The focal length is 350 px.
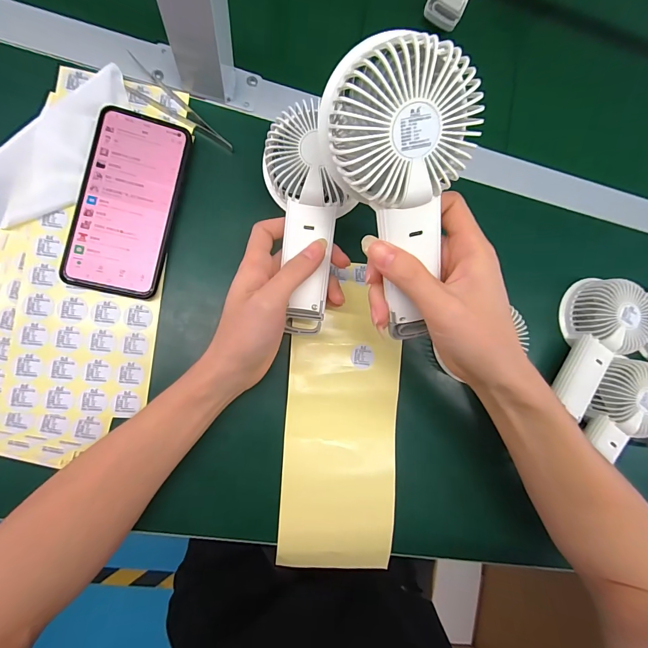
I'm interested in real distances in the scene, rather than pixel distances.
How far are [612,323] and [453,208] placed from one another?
0.853 ft

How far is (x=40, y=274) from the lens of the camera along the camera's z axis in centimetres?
29.6

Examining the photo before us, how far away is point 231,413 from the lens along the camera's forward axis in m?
0.314

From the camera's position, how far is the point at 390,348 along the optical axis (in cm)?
34.1

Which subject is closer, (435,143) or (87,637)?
(435,143)

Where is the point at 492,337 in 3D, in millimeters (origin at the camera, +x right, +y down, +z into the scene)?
(103, 8, 211)

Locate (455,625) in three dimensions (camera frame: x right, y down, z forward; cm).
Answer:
(43.9, 100.6, 115.2)

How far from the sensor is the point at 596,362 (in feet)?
1.167

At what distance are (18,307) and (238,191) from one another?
21.6cm

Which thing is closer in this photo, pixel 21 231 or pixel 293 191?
pixel 293 191

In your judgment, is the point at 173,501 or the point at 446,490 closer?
the point at 173,501

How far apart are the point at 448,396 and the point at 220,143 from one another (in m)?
0.357

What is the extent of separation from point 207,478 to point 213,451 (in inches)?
0.93

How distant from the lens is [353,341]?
1.104ft

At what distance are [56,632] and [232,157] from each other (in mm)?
1353

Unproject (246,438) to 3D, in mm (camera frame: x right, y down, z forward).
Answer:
(-71, 105, 318)

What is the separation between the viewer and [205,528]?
30.3 cm

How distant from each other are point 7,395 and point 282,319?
0.790 ft

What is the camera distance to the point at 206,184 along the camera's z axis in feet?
1.095

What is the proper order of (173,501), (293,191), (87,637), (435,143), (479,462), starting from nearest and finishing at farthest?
(435,143) < (293,191) < (173,501) < (479,462) < (87,637)

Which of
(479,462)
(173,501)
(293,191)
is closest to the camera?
(293,191)

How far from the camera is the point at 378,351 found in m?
0.339

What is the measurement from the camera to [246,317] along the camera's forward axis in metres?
0.243
